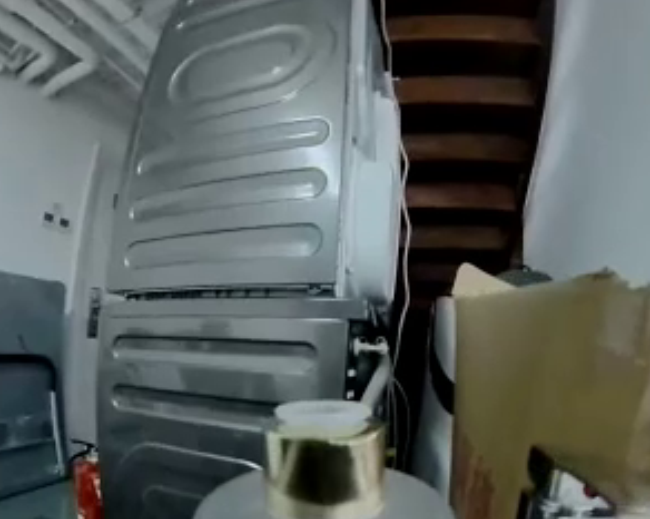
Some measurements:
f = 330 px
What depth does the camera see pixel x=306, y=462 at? 5.7 cm
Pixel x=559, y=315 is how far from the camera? 21.6 cm
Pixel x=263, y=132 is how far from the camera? 59.0 cm
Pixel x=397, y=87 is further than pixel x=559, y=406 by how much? 138.6 cm
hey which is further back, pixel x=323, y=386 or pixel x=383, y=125 pixel x=383, y=125
